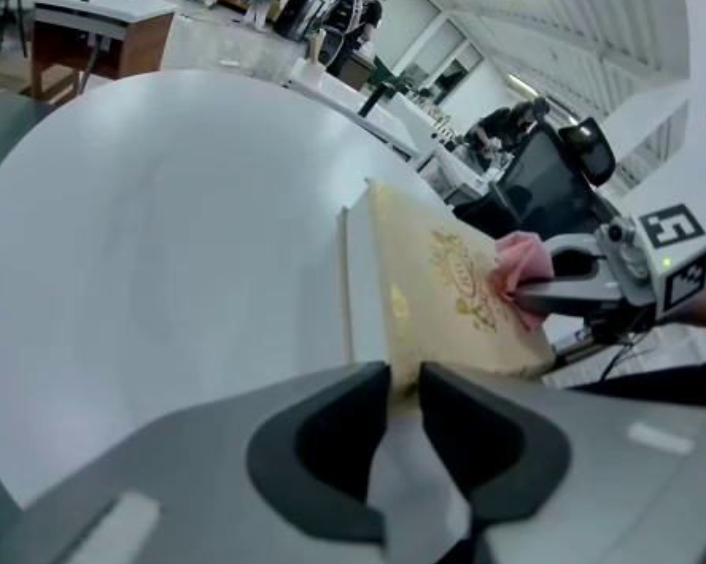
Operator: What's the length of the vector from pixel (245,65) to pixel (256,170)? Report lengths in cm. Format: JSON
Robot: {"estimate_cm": 336.1}
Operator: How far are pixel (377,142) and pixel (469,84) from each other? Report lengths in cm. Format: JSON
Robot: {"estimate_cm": 589.9}
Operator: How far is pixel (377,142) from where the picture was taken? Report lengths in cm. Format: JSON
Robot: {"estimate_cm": 35.7}
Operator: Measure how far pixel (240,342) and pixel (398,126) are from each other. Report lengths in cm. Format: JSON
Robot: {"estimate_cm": 141.5}
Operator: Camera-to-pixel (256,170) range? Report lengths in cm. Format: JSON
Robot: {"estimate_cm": 18.9}
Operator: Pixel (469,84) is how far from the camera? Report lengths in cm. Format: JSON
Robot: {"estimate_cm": 379.8}
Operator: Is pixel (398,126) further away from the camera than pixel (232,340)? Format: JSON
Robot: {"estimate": true}
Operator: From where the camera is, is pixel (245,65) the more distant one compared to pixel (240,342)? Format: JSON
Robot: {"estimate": true}
